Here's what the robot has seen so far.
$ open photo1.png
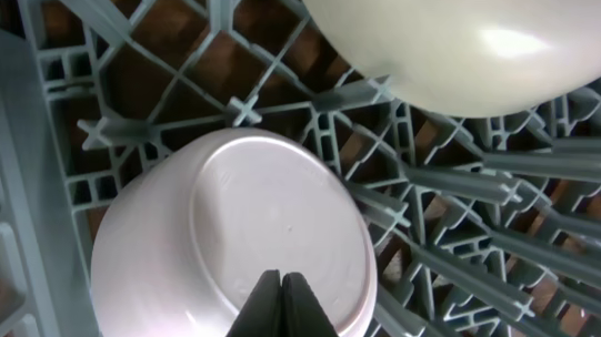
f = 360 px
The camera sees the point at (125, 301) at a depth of 0.111 meters.
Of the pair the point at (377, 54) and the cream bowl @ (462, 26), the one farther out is the point at (377, 54).
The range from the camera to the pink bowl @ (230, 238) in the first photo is 0.118 meters.
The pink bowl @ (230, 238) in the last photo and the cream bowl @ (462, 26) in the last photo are 0.118 meters apart.
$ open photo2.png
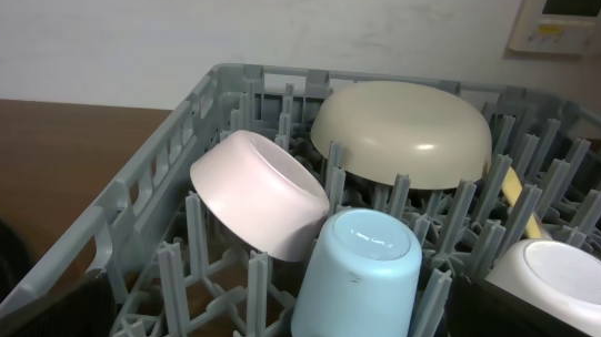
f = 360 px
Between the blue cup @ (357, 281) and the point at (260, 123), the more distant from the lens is the point at (260, 123).
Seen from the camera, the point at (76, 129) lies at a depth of 0.524 meters.
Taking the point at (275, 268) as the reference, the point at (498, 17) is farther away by 0.257 meters.
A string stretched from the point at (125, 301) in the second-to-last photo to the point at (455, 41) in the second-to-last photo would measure 0.153 meters.
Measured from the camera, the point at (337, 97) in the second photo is 0.412 meters away.
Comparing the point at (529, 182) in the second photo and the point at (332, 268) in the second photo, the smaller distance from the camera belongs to the point at (332, 268) in the second photo.
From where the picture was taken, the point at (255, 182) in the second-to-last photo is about 0.130 meters away.
